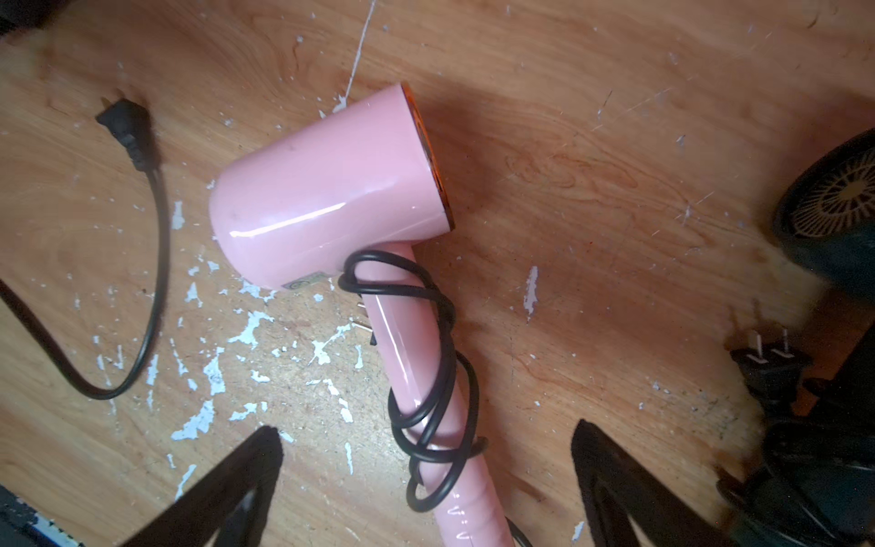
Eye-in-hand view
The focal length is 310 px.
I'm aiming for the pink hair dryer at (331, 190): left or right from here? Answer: Left
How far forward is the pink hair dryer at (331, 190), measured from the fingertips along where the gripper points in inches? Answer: About 3.0 in
